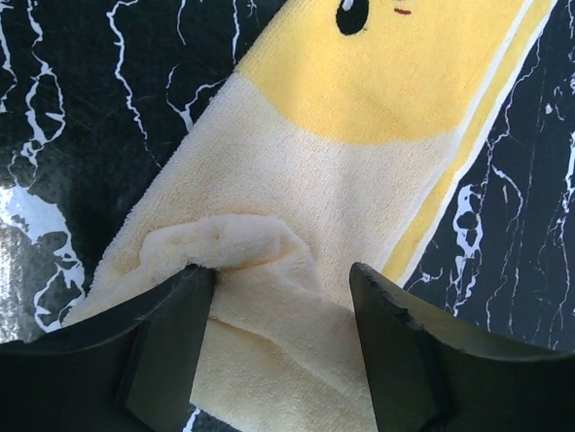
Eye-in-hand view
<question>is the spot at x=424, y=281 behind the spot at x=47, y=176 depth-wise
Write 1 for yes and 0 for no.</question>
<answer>1</answer>
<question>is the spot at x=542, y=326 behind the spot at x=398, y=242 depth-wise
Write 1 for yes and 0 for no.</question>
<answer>1</answer>
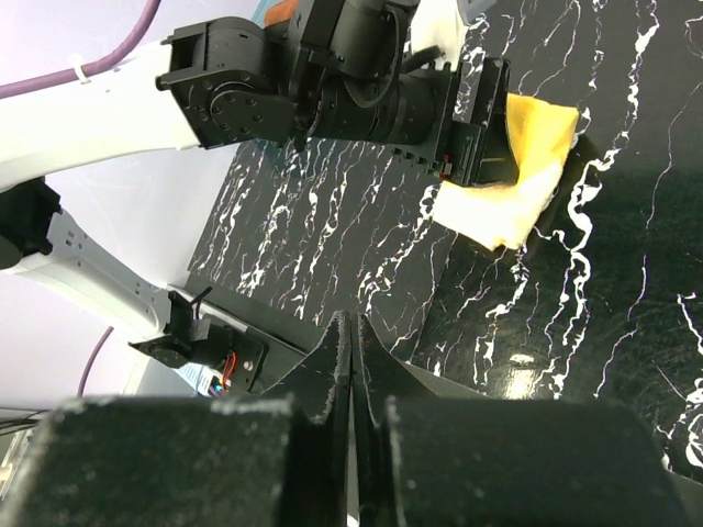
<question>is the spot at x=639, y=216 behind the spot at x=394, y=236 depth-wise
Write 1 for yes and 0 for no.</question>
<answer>0</answer>
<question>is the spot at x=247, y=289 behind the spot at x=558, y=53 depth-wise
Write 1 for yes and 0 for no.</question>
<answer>1</answer>
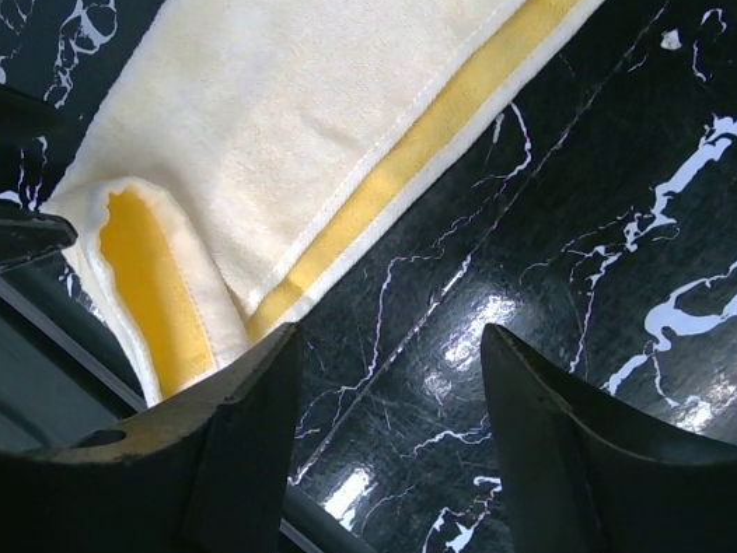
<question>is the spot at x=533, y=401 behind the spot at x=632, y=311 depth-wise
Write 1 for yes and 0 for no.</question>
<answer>0</answer>
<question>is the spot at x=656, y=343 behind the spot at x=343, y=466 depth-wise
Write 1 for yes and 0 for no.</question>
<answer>0</answer>
